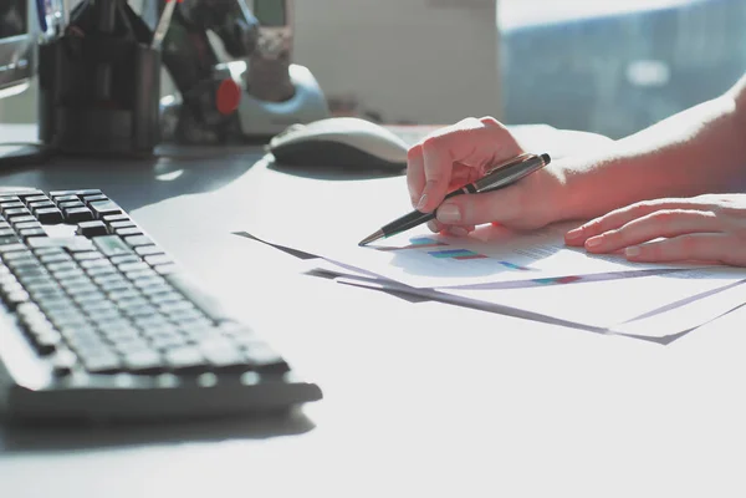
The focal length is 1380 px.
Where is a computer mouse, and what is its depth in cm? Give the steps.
Pixel: (340, 145)
Opposite edges: (269, 143), (408, 148)
Apparent span = √((408 - 269)² + (148 - 143)²) = 139 px
Actual span ≈ 11.6 cm
Distance from the camera = focal length × actual span / apparent span = 1380 × 11.6 / 139 = 115.2 cm
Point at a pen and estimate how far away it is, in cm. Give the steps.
Pixel: (478, 187)
Opposite edges: (358, 244), (547, 155)
Apparent span = √((547 - 358)² + (244 - 155)²) = 209 px
Actual span ≈ 13.3 cm
Distance from the camera = focal length × actual span / apparent span = 1380 × 13.3 / 209 = 87.8 cm
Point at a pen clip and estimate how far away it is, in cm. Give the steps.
Pixel: (510, 162)
Opposite edges: (484, 174), (535, 155)
Apparent span = √((535 - 484)² + (174 - 155)²) = 54 px
Actual span ≈ 3.5 cm
Distance from the camera = focal length × actual span / apparent span = 1380 × 3.5 / 54 = 89.4 cm
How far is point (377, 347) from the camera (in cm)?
63.9
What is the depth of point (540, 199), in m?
0.886
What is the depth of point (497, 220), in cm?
87.0
